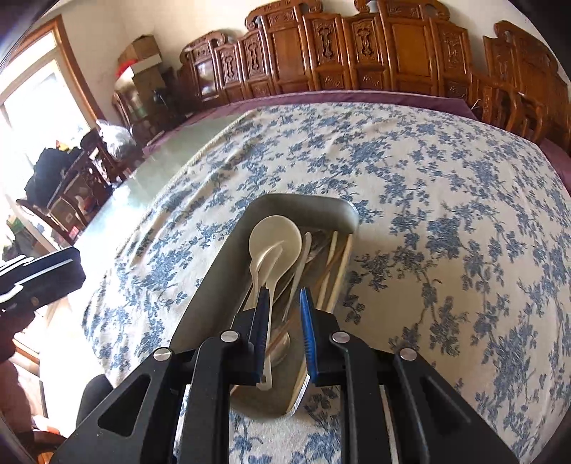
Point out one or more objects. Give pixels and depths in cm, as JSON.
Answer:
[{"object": "tray", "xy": [214, 278], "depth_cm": 20.5}]

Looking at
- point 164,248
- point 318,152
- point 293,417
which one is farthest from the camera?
point 318,152

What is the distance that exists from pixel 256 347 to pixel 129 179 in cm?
83.4

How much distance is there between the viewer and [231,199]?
35.2 cm

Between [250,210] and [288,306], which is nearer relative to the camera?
[288,306]

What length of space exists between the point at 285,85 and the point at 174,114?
96.0 cm

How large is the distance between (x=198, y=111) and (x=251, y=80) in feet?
1.95

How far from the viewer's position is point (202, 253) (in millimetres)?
292

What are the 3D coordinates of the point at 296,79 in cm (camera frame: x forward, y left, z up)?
(105.2, -6.9, 96.0)

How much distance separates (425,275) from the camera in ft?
0.63

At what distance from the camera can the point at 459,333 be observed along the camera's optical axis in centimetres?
14.4

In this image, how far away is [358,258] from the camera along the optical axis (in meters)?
0.23

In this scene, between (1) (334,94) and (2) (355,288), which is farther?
(1) (334,94)

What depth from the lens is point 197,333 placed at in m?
0.19

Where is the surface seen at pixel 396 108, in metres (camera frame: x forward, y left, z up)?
(0.446, -0.294, 0.349)

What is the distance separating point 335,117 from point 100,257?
656mm

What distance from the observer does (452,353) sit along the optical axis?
5.36 inches

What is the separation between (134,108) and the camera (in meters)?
1.27
